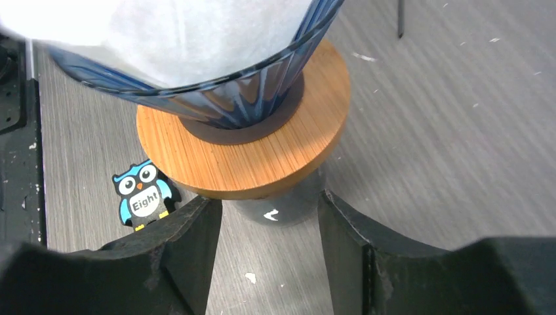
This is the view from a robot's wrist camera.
Which of point 385,281 or point 471,200 is the shorter distance from the camera?
A. point 471,200
B. point 385,281

B

How far away from the viewer does point 210,178 sit?
A. 4.1 centimeters
B. 11.7 centimeters
C. 6.9 centimeters
D. 19.7 centimeters

B

How far is point 61,152 from point 385,281?
A. 37.7 centimeters
B. 21.6 centimeters

A

